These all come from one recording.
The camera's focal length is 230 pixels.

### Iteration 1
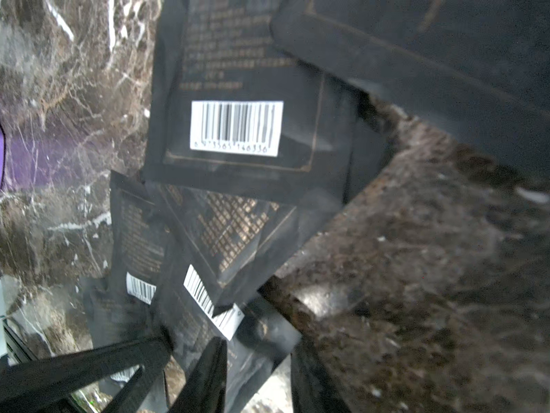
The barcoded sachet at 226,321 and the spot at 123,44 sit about 155 mm from each other.
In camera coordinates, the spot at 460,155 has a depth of 67 mm.

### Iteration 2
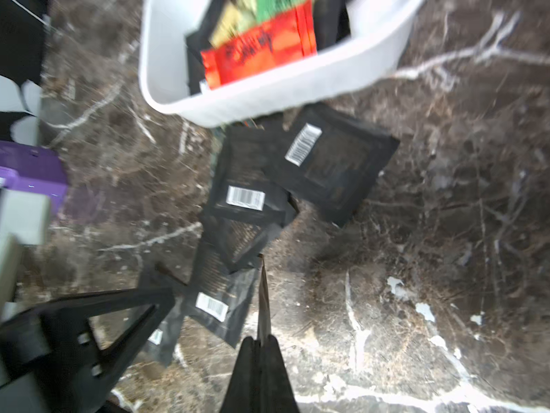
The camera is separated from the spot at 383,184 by 191 mm.
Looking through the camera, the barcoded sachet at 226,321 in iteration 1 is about 102 mm away.
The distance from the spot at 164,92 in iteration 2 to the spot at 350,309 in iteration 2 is 260 mm.
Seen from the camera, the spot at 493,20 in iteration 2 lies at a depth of 179 mm.
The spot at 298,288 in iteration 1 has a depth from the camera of 93 mm.
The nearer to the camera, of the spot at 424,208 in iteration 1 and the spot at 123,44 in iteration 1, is the spot at 424,208 in iteration 1.
